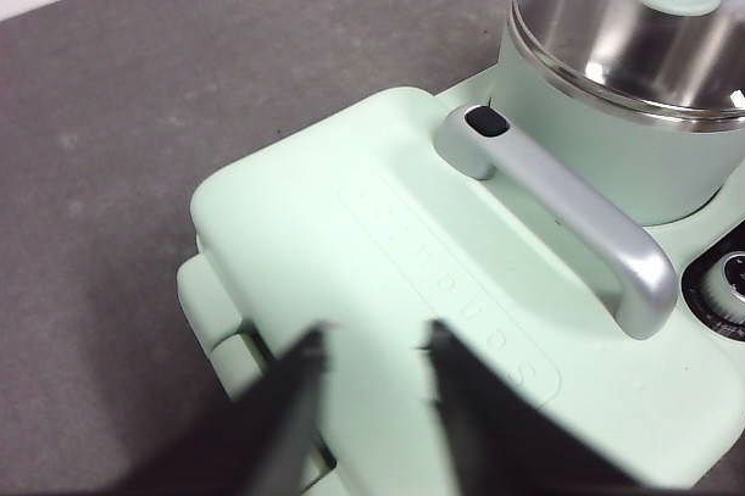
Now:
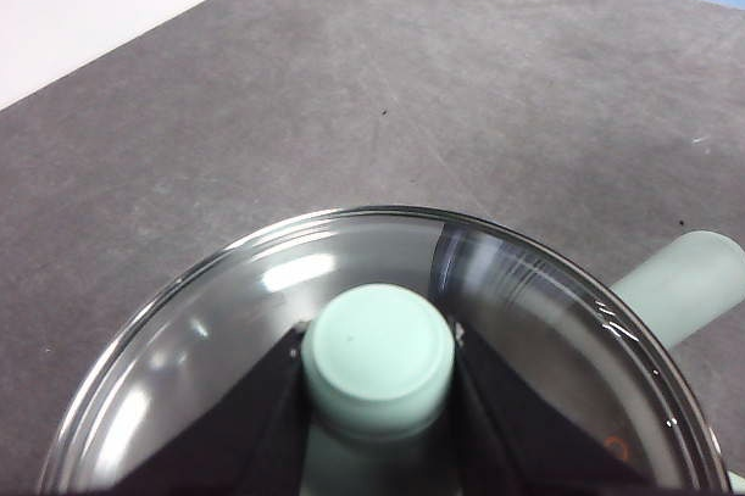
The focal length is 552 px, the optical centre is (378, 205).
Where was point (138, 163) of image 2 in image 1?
out of view
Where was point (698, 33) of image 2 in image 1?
out of view
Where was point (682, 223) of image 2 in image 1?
out of view
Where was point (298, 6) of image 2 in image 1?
out of view
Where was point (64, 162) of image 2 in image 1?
out of view
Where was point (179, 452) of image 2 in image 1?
on the gripper
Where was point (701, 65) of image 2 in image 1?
out of view
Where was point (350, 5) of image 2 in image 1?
out of view
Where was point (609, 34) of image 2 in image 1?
out of view
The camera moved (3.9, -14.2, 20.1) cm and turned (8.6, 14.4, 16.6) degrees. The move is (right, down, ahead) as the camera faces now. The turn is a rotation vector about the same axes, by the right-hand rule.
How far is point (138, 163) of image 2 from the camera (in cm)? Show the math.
In image 1: out of view, so can't triangulate
Depth by eye ≈ 43.5 cm
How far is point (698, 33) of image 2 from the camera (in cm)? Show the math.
In image 1: out of view, so can't triangulate
Depth by eye ≈ 57.0 cm
